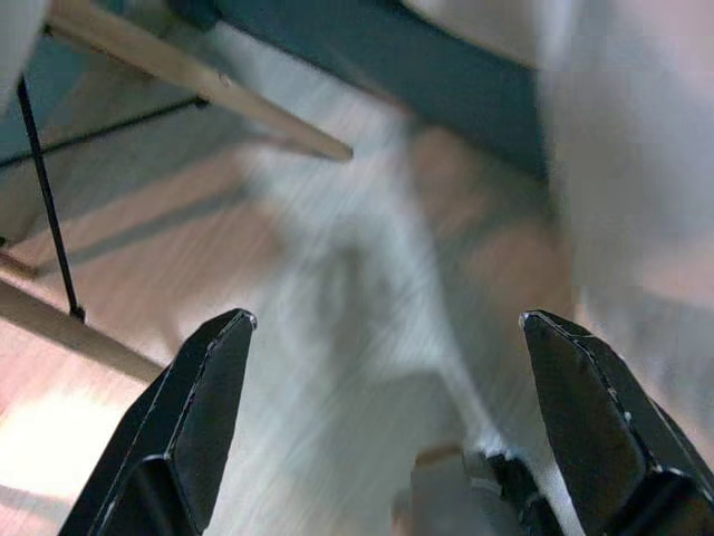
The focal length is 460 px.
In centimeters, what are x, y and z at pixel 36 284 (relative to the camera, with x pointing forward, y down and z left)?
(63.1, 2.6, 45.2)

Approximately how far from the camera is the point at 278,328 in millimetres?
552

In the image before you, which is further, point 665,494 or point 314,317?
point 314,317

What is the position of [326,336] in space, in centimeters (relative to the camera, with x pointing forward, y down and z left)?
(53.8, 8.4, 4.0)

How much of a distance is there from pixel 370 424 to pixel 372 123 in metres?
0.35

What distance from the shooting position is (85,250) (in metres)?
0.63

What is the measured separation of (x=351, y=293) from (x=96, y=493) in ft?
1.58

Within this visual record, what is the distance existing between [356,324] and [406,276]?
8.1 centimetres

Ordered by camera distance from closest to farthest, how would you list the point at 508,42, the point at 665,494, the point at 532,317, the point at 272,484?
1. the point at 665,494
2. the point at 532,317
3. the point at 508,42
4. the point at 272,484

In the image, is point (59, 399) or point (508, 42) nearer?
point (508, 42)

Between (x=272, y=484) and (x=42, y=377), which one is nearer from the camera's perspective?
(x=272, y=484)

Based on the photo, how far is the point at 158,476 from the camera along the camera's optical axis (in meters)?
0.07

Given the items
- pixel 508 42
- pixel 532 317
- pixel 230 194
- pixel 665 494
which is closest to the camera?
pixel 665 494

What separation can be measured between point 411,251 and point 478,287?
0.284 feet

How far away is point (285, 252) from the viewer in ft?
1.86

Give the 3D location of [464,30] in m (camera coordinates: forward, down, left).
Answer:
(0.296, -0.153, -0.068)

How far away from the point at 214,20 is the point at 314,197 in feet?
1.02

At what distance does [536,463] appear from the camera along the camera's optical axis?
1.549 feet

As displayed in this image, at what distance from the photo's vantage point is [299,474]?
20.13 inches

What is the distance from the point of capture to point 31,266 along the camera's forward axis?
0.64 m

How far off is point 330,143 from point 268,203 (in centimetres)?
12.9

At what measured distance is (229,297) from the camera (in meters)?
0.57

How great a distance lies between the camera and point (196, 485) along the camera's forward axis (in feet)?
0.24
